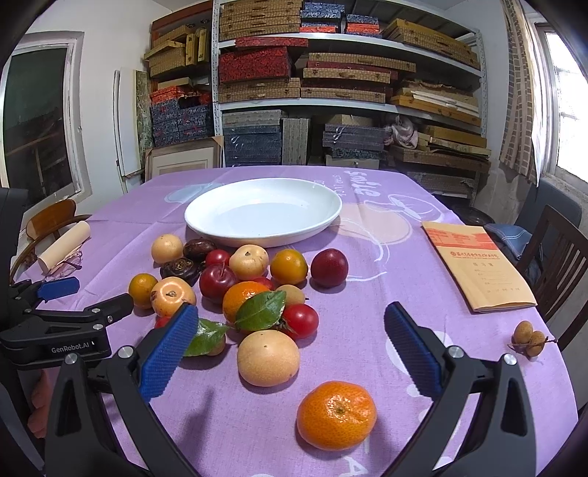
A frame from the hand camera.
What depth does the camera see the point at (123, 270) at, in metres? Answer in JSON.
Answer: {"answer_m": 0.258}
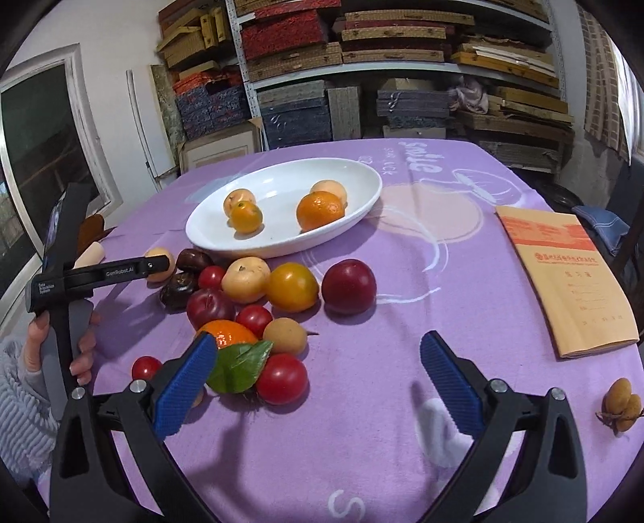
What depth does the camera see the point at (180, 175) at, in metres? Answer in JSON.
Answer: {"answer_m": 1.494}
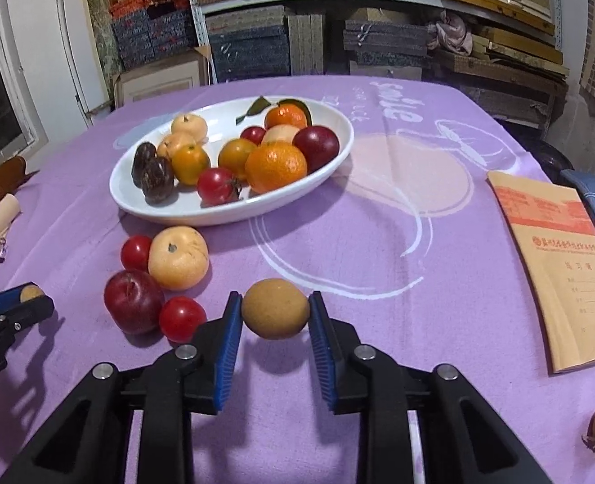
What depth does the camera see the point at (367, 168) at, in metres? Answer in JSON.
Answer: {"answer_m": 0.266}
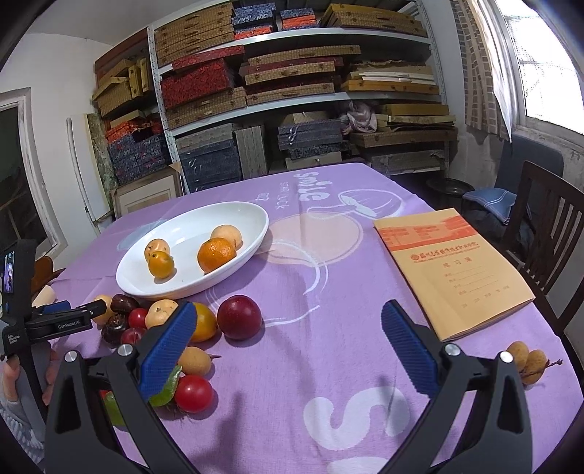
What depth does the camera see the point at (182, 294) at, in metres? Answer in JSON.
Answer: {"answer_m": 0.223}
